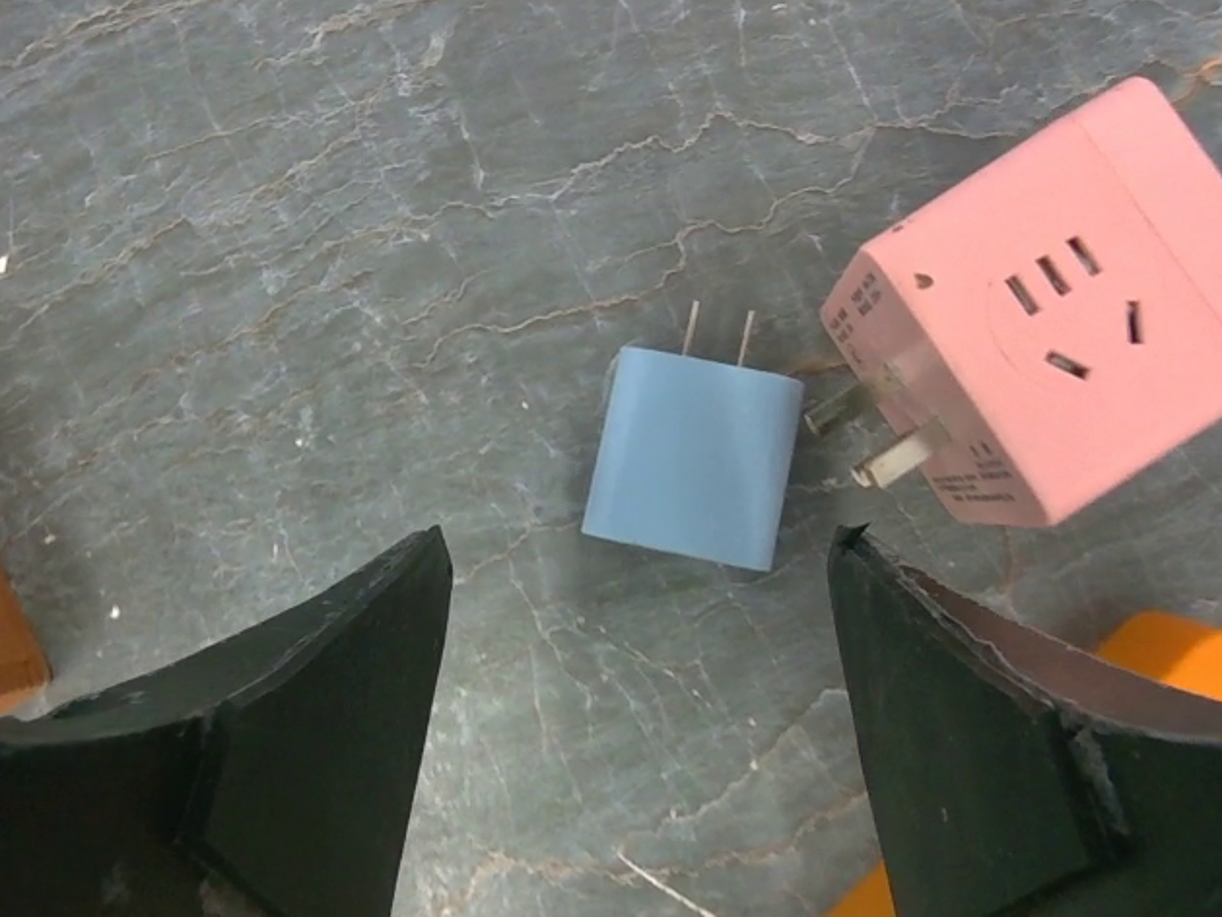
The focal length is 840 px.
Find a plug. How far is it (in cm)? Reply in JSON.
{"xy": [1061, 319], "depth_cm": 14.3}
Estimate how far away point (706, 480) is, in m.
0.18
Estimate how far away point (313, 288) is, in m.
0.21
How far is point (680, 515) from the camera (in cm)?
17.8
